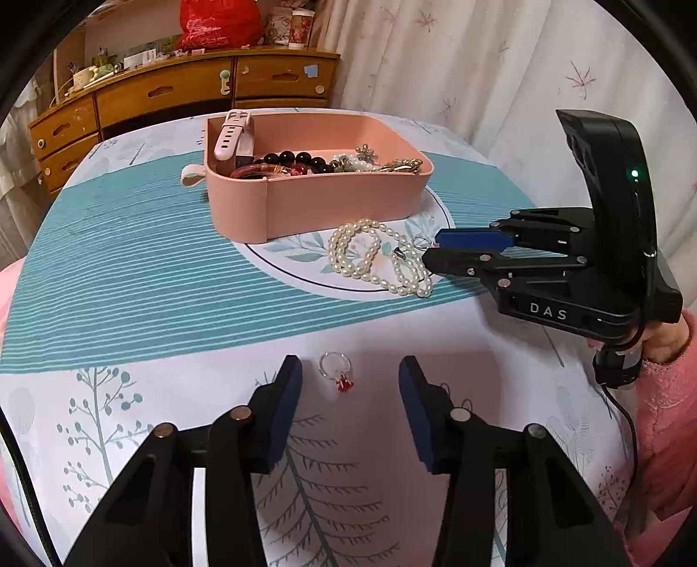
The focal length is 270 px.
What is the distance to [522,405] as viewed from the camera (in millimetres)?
141

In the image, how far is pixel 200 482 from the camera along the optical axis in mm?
86

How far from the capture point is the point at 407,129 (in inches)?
14.90

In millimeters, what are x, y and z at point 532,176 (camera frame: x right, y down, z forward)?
(306, -197, 331)

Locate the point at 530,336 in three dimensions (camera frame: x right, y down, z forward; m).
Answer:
(0.147, 0.032, 0.177)

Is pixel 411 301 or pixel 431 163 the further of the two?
pixel 431 163

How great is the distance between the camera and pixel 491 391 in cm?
14.4

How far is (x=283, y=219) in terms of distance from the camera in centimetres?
16.5

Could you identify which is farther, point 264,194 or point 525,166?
point 525,166

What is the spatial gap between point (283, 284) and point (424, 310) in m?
0.090

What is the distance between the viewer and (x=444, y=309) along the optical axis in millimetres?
173

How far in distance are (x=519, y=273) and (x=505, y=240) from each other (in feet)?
0.169

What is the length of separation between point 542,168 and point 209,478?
1.644ft

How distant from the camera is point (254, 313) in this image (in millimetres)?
142

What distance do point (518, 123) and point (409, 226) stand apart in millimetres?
349

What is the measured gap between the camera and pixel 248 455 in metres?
0.061

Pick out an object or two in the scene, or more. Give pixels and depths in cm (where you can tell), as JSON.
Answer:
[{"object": "red stone", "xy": [338, 371], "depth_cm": 13.4}, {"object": "wooden dresser", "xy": [196, 87], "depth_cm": 55.1}, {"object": "pink tray", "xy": [305, 205], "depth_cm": 16.3}, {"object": "pearl necklace", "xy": [366, 268]}]

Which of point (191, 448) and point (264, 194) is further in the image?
point (264, 194)
